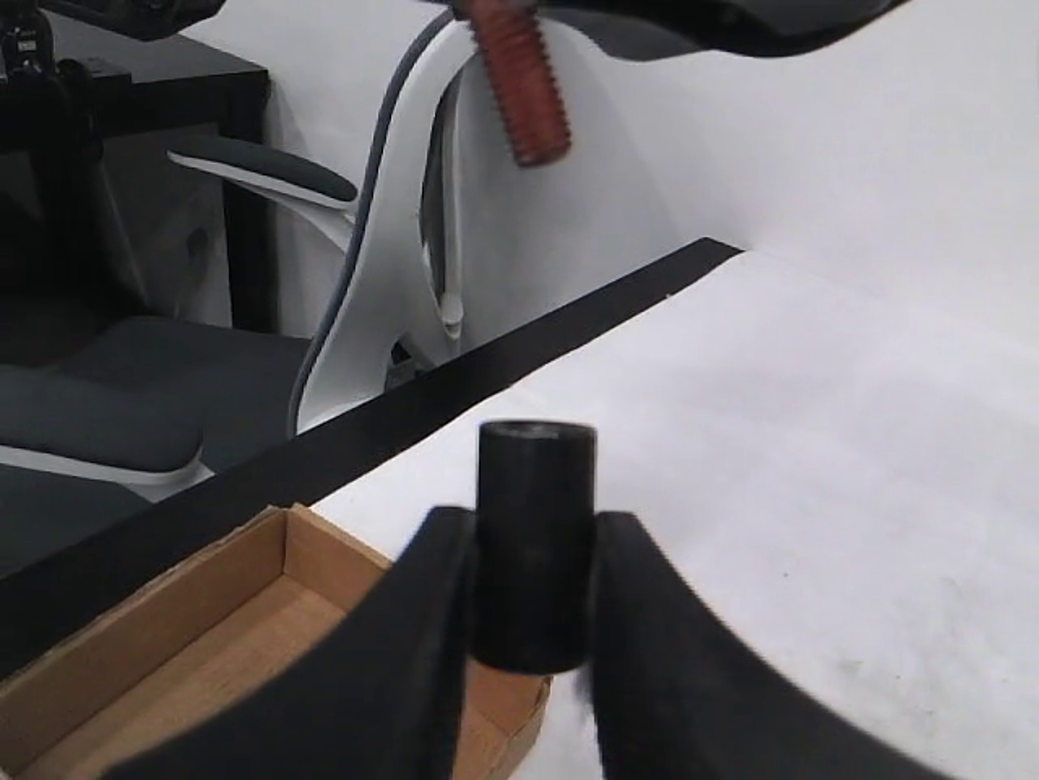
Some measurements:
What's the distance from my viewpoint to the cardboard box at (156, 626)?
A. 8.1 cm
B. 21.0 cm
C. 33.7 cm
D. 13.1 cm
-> C
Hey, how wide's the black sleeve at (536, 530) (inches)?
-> 0.6 in
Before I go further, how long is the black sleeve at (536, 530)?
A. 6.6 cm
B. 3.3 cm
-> B
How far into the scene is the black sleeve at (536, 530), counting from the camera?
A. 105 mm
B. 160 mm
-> A
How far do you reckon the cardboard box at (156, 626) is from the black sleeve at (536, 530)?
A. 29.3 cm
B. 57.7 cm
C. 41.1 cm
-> A
